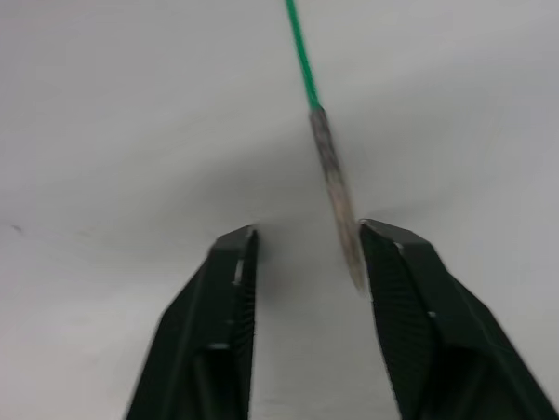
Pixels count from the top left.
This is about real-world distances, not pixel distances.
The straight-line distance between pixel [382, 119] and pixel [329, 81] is 0.019 m.
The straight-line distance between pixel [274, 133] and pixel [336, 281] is 0.044 m.
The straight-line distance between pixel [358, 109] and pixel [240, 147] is 0.036 m.
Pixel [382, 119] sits 0.105 m from the camera.
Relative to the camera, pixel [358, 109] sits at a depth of 0.105 m.
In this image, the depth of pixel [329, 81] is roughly 0.104 m.
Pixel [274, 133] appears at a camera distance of 0.102 m.
